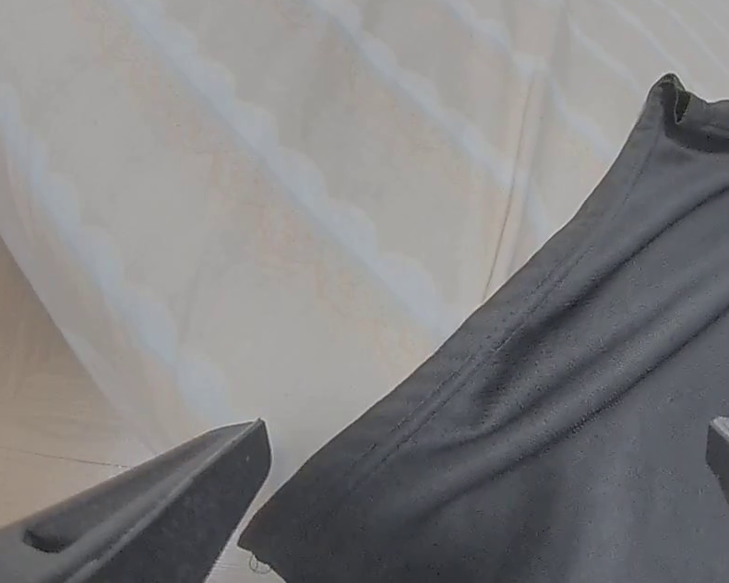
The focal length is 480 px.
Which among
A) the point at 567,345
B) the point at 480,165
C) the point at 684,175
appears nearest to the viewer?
the point at 567,345

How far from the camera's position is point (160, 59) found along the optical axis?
186 mm

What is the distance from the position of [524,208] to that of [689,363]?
0.105m

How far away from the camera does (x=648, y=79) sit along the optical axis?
0.873ft

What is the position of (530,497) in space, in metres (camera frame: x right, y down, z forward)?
(0.052, 0.071, 0.151)

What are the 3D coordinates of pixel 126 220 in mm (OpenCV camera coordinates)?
(-85, -22, 166)

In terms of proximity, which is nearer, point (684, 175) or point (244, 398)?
point (244, 398)

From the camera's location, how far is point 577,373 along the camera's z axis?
167mm

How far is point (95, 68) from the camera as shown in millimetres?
179

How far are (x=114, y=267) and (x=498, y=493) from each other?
14.8cm

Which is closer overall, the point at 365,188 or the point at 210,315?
the point at 210,315

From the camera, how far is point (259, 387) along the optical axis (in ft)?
0.521

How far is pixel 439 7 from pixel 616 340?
0.200 meters

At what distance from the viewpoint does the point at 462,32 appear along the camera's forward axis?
232mm

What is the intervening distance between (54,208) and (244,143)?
2.95 inches

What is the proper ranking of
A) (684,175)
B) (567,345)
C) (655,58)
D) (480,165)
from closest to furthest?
(567,345) < (480,165) < (684,175) < (655,58)

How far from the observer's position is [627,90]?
254 mm

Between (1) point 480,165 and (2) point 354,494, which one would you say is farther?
(1) point 480,165

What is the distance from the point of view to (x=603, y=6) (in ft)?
0.951

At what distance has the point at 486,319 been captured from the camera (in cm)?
16.9

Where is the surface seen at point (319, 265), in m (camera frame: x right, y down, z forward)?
(-0.016, -0.009, 0.173)

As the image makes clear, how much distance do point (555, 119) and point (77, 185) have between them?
221 mm

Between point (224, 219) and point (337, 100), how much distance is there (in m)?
0.072
